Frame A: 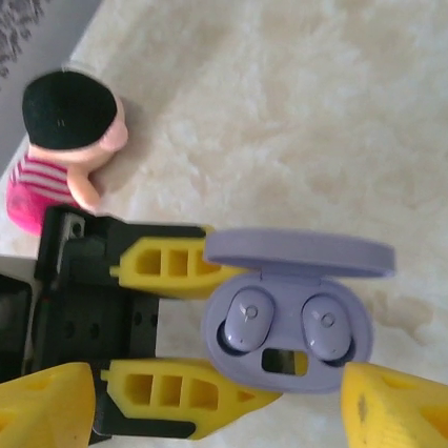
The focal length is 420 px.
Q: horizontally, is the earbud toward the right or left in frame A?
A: right
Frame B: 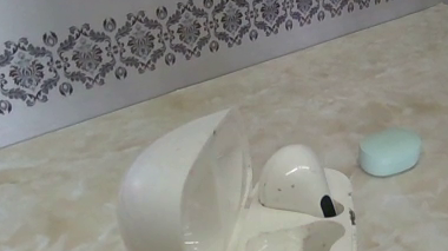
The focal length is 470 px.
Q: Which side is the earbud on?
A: right
